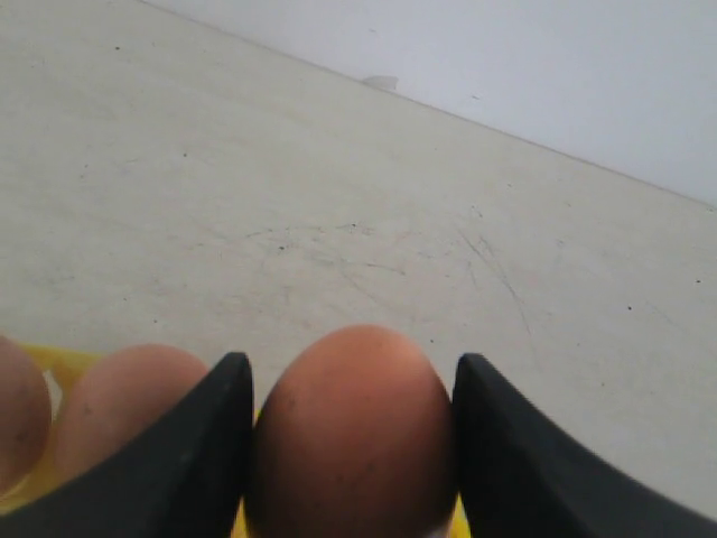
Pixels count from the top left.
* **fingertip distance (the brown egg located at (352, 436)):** 0.024 meters
